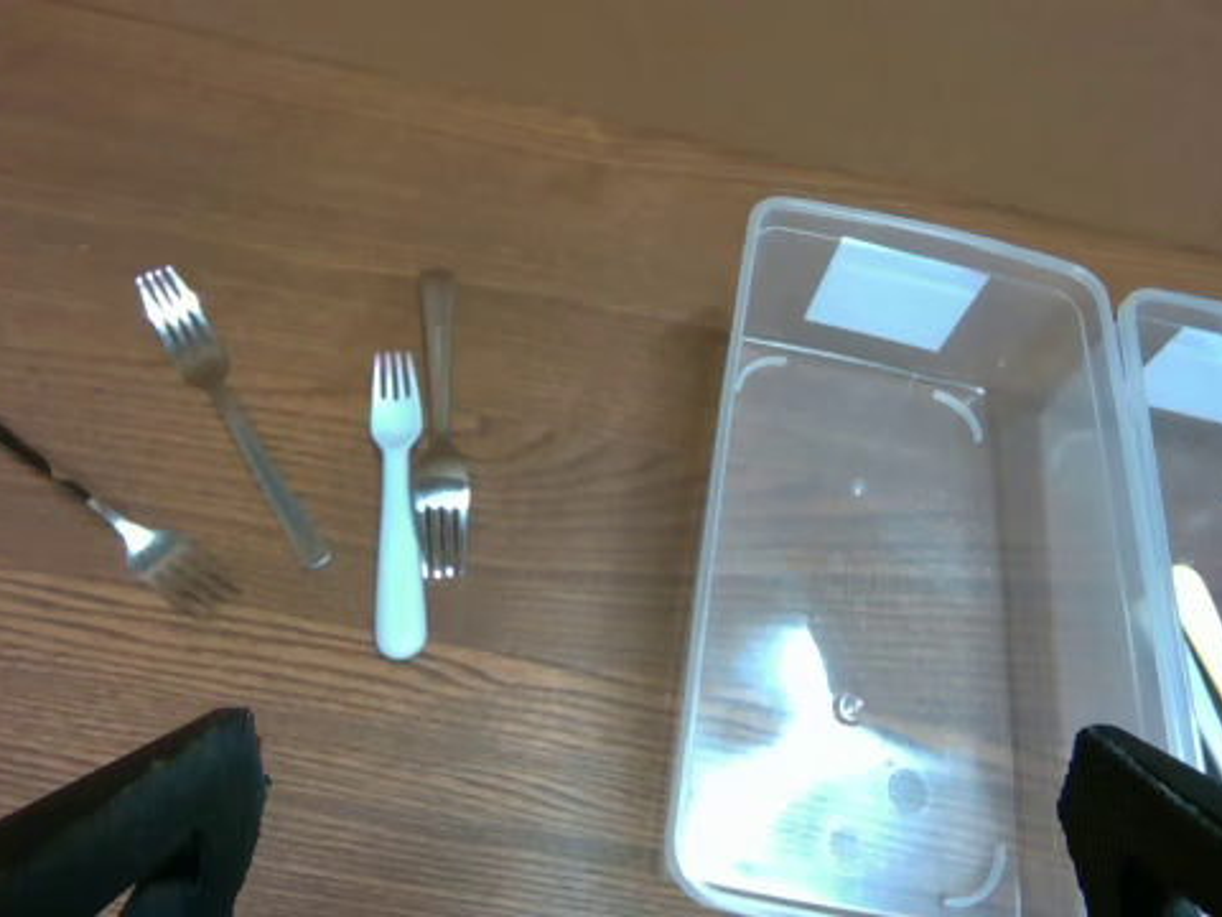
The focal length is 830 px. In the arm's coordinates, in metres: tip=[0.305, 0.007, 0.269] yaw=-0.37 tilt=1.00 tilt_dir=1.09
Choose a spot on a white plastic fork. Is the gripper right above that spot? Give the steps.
White plastic fork: at (395, 393)
Going straight down, the gripper lands at: (547, 889)
Error right in the picture ≈ -0.095 m
Error up in the picture ≈ 0.226 m
Picture right, in the arm's axes = (cos(yaw), sin(yaw)) = (cos(-0.37), sin(-0.37)) = (0.932, -0.362)
Picture up, in the arm's axes = (-sin(yaw), cos(yaw)) = (0.362, 0.932)
Move = error right × picture right + error up × picture up = -0.095 × (0.932, -0.362) + 0.226 × (0.362, 0.932) = (-0.007, 0.245) m
New position = tip + move = (0.305, 0.007) + (-0.007, 0.245) = (0.298, 0.252) m
Distance to move = √((-0.007)² + 0.245²) = 0.245 m
Lined up (within 0.02 m)? 0.245 ≥ 0.02, so no
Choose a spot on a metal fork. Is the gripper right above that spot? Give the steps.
Metal fork: at (197, 352)
Going straight down, the gripper lands at: (547, 889)
Error right in the picture ≈ -0.198 m
Error up in the picture ≈ 0.242 m
Picture right, in the arm's axes = (cos(yaw), sin(yaw)) = (cos(-0.37), sin(-0.37)) = (0.932, -0.362)
Picture up, in the arm's axes = (-sin(yaw), cos(yaw)) = (0.362, 0.932)
Move = error right × picture right + error up × picture up = -0.198 × (0.932, -0.362) + 0.242 × (0.362, 0.932) = (-0.097, 0.297) m
New position = tip + move = (0.305, 0.007) + (-0.097, 0.297) = (0.208, 0.304) m
Distance to move = √((-0.097)² + 0.297²) = 0.312 m
Lined up (within 0.02 m)? 0.312 ≥ 0.02, so no
